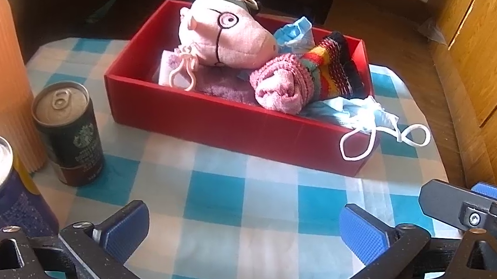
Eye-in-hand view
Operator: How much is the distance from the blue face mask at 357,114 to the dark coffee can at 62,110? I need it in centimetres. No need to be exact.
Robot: 26 cm
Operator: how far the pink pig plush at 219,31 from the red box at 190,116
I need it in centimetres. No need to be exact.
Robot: 9 cm
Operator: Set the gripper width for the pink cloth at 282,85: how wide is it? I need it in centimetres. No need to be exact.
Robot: 6 cm
